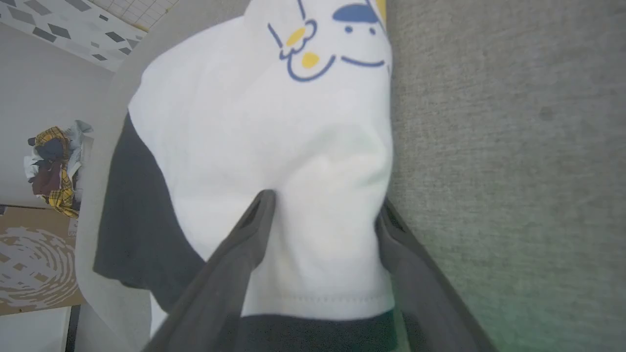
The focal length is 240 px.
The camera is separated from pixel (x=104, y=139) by 386 mm.
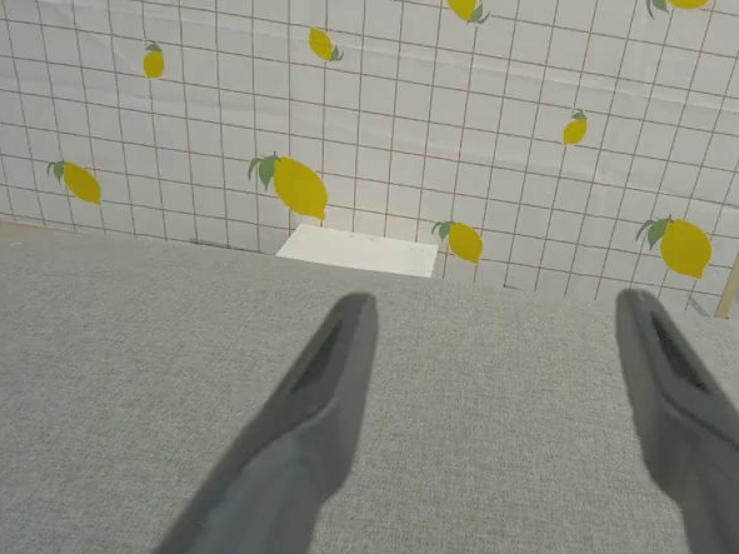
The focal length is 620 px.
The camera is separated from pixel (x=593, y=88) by 806 mm.
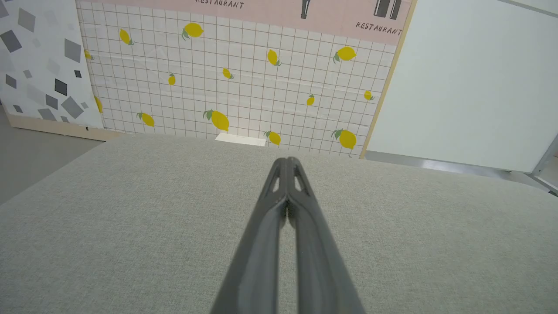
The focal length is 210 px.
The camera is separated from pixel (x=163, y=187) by 323 mm.
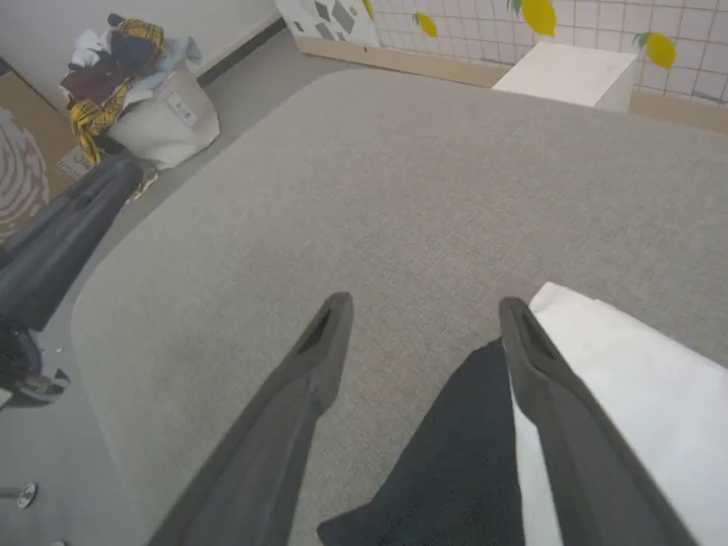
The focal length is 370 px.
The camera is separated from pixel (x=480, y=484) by 169 mm.
